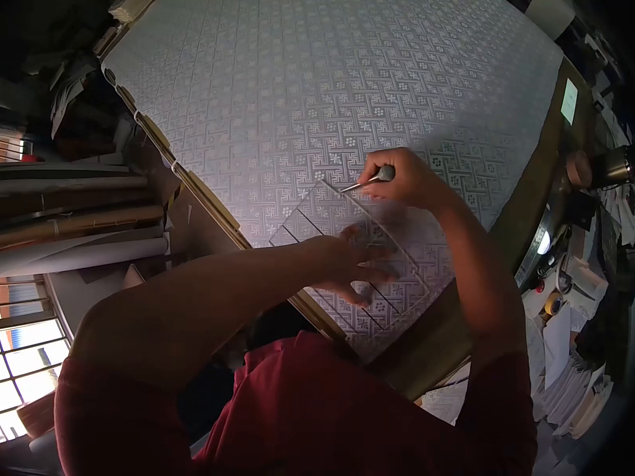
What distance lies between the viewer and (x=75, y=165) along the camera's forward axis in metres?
1.145

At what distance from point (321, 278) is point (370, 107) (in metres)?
0.321

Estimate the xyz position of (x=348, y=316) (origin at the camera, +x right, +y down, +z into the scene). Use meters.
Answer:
(0.056, 0.136, 0.406)

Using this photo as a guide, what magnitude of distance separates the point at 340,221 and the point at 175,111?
480 millimetres

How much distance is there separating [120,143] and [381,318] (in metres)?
2.453

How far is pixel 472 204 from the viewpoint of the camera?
37.0 centimetres

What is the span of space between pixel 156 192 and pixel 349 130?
1.709 m

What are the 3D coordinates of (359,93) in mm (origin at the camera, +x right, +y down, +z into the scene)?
(85, -273, 401)

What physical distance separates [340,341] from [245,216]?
11.31 inches

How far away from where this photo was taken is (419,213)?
0.386m

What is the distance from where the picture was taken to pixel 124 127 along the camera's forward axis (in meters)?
1.604

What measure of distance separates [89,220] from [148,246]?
486 millimetres

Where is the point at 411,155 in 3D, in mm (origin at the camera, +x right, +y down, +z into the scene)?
(129, -109, 298)

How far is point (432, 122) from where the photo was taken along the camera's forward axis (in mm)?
382

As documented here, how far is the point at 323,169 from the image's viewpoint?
414 mm

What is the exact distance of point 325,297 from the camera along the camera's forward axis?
40.9cm

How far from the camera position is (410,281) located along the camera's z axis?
389 millimetres

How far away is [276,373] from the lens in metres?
0.328
